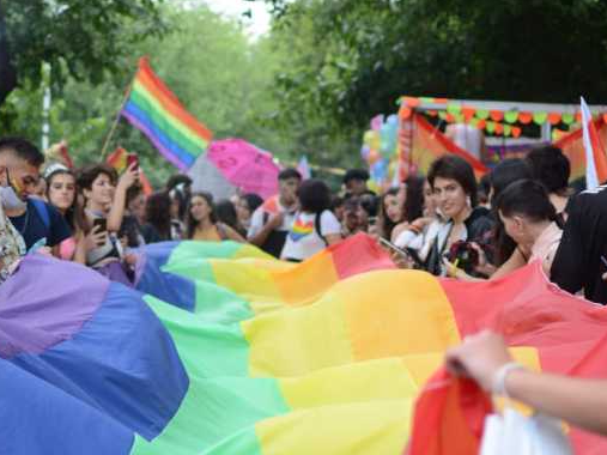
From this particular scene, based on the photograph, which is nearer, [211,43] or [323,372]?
[323,372]

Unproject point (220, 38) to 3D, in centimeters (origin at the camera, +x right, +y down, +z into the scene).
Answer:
(-342, -781, 6331)

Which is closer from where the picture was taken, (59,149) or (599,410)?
(599,410)

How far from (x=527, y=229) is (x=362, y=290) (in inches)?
68.5

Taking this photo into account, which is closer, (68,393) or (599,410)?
(599,410)

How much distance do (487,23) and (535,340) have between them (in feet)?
48.5

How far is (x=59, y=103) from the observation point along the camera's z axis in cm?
3023

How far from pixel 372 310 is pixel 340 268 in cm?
332

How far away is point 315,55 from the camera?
39.3 meters

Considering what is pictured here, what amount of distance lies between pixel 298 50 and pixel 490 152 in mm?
22115

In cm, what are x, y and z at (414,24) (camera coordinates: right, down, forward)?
(163, -297, 2246)

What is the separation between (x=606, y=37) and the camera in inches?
853

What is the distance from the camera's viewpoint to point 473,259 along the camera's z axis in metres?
9.96

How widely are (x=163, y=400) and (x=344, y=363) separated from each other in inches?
74.8

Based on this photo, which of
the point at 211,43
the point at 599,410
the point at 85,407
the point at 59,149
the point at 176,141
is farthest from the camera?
the point at 211,43

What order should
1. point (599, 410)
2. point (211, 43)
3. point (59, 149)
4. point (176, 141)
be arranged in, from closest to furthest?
point (599, 410) < point (59, 149) < point (176, 141) < point (211, 43)

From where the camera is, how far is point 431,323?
900 centimetres

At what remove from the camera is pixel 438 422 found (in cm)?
315

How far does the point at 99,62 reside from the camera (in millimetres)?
18307

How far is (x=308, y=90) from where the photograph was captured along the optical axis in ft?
87.7

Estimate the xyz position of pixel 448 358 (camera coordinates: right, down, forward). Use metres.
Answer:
(0.28, 0.25, 2.96)

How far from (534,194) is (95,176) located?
453 cm

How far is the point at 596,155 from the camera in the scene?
10.2m
